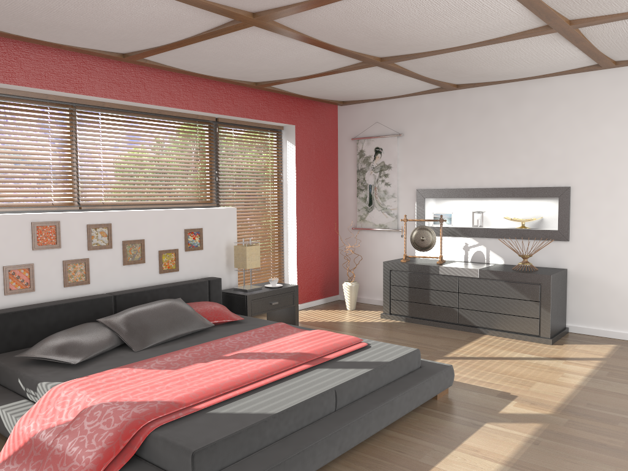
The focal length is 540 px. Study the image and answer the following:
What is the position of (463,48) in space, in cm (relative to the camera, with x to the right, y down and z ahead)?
(108, -135, 393)

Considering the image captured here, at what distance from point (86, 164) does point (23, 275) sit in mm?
1073

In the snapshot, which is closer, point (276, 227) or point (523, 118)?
point (523, 118)

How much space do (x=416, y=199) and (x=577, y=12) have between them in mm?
3018

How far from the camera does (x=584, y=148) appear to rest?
497 cm

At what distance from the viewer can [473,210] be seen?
5940mm

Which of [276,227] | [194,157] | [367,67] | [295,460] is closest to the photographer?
[295,460]

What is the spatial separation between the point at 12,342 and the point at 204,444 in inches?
82.3

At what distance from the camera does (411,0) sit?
2.92 metres

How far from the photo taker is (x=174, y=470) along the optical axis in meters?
2.20

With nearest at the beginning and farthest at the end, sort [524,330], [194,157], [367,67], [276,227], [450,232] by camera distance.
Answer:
[367,67], [524,330], [194,157], [450,232], [276,227]

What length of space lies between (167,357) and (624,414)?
273 centimetres

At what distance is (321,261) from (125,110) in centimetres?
288

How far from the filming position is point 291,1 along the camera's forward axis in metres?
2.98

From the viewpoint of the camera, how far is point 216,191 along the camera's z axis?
218 inches

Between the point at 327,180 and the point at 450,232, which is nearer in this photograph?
the point at 450,232

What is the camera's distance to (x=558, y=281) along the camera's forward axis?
4.85 m

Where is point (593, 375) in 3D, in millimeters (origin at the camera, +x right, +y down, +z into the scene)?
(2006, 1006, 3905)

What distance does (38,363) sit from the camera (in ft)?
10.8

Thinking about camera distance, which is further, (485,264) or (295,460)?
(485,264)

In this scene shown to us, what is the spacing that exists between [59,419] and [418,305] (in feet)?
12.2

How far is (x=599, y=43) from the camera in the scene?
3.86m

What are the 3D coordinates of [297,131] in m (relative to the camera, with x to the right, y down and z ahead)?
(-0.19, -1.17, 6.13)
